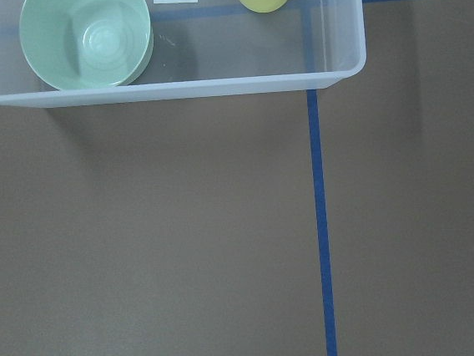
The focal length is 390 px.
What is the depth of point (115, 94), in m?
0.31
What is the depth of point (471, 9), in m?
0.38
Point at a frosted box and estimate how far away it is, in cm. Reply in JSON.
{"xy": [335, 79], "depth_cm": 30.4}
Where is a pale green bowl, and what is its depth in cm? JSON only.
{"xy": [83, 27], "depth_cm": 38.6}
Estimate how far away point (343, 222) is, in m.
0.38
